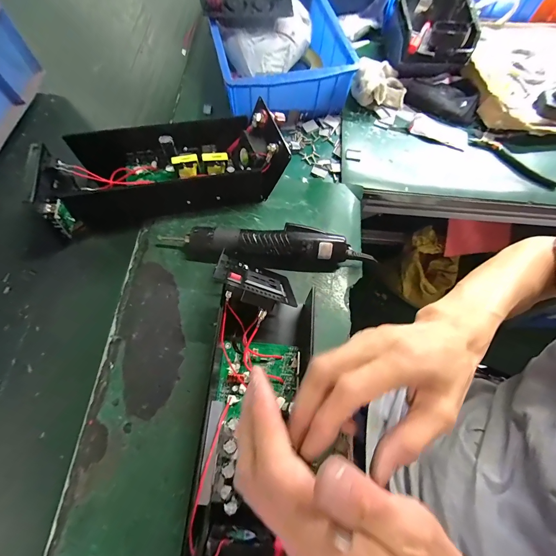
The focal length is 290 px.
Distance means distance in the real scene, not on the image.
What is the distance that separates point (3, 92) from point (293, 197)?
44.2 centimetres

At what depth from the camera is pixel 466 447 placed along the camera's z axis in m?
0.320

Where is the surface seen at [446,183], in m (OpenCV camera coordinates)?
(0.270, -0.152, 0.463)

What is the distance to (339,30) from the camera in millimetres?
441

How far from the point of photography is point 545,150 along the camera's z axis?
46.9 centimetres

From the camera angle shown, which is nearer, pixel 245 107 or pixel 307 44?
pixel 245 107

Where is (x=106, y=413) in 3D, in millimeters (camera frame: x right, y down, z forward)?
(-181, 144, 306)

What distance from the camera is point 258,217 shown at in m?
0.411

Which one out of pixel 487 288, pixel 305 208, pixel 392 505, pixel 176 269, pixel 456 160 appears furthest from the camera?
pixel 456 160

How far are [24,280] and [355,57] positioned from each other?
0.542m

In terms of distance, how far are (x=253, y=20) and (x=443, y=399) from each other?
0.540m

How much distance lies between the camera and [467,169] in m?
0.465

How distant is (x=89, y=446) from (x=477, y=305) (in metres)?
0.399

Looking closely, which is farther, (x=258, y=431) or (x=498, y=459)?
(x=498, y=459)

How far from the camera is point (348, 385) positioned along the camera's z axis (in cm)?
17.4

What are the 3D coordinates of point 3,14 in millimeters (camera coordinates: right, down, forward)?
(-374, -358, 393)

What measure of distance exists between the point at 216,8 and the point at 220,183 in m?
0.275

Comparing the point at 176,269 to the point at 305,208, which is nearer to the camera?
the point at 176,269

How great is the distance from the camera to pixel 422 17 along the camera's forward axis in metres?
0.511

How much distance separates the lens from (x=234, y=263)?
33.9 centimetres

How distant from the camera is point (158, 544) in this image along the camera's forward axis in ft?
0.872

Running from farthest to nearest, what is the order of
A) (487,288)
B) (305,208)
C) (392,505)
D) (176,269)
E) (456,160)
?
(456,160), (305,208), (176,269), (487,288), (392,505)

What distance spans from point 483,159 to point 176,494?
24.16 inches
